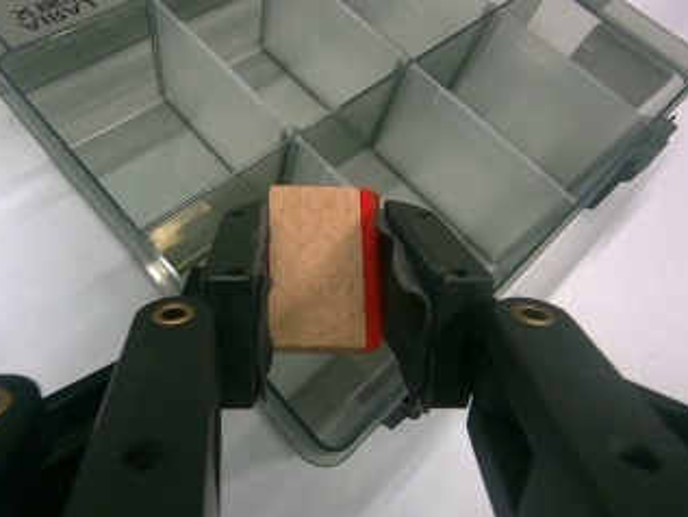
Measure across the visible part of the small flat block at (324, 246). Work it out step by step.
True size ≈ 3.3 cm
Edge pixels: (324, 187), (326, 349)
Size in the image = √((326 - 324)² + (349 - 187)²) = 162 px
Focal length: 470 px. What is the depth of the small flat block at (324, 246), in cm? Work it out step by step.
Depth = focal length · true size / size in the image = 470 · 3.3 / 162 = 9.6 cm
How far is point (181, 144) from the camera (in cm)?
16.8
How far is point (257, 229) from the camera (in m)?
0.09
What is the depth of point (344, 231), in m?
0.10
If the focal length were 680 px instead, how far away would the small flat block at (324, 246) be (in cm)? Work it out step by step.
Depth = focal length · true size / size in the image = 680 · 3.3 / 162 = 13.9 cm
